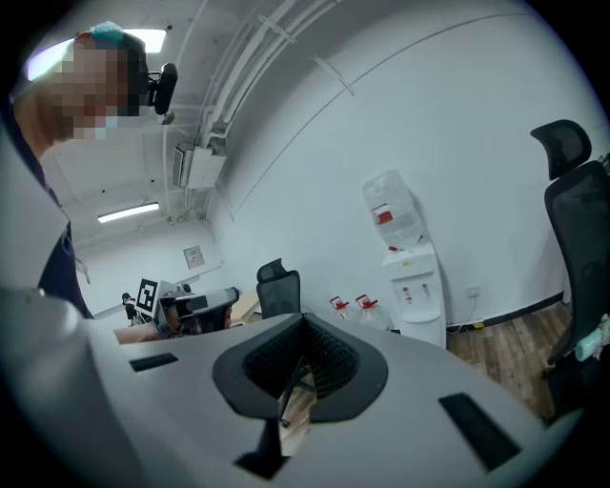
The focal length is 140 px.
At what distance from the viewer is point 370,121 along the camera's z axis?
0.81m

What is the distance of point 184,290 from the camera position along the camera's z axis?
0.782 ft

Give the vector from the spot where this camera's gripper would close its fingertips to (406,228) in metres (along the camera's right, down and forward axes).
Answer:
(0.549, -0.129, 0.566)

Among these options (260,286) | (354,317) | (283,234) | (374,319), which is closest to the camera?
(374,319)

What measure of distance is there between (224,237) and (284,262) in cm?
222.2

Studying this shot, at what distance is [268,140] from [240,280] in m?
2.96

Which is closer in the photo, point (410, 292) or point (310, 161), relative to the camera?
point (410, 292)

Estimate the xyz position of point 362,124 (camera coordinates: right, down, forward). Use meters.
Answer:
(0.432, -0.885, 0.853)

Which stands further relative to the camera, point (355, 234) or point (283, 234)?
point (283, 234)

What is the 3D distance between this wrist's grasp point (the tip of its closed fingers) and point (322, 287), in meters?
1.51

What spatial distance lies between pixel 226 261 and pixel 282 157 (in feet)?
10.55

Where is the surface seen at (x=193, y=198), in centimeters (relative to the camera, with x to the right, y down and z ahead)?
(-265.0, -105.0, 286.1)

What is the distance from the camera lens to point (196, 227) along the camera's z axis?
3.64 meters

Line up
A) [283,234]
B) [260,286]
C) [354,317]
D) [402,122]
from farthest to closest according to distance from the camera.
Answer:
[283,234] > [260,286] > [354,317] > [402,122]

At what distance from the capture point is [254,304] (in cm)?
137.4

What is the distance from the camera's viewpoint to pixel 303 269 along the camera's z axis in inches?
65.85

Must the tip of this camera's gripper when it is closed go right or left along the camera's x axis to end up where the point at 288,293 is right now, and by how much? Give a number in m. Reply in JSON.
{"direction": "left", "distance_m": 0.133}

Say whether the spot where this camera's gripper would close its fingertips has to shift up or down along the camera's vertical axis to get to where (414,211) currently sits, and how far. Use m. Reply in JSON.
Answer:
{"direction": "up", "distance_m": 0.226}

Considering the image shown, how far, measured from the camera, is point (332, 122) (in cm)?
99.1

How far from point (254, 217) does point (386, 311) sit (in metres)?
2.05

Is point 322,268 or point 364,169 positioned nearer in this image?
point 364,169

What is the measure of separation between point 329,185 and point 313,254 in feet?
2.32

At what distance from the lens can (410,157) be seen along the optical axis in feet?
2.41

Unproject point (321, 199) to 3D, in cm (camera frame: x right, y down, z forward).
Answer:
(15.4, -39.2, 127.5)

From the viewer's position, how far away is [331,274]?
4.662ft

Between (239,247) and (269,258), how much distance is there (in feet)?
3.33

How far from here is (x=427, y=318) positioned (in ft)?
2.05
